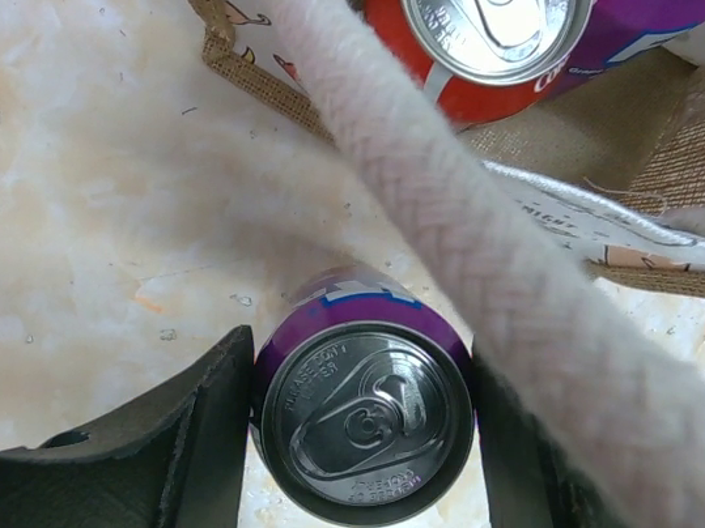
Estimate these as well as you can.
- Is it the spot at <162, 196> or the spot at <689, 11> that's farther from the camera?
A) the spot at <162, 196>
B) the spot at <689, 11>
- A)
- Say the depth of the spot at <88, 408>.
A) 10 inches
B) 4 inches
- A)
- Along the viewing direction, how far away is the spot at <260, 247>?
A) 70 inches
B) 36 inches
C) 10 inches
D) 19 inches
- C)
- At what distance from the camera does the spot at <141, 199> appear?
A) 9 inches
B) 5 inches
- A)
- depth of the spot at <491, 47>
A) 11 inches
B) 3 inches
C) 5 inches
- C)
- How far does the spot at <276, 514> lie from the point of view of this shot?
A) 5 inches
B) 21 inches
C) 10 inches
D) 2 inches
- C)
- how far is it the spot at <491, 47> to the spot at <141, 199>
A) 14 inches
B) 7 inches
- B)
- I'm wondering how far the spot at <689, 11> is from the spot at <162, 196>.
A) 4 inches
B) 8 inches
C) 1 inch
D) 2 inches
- B)
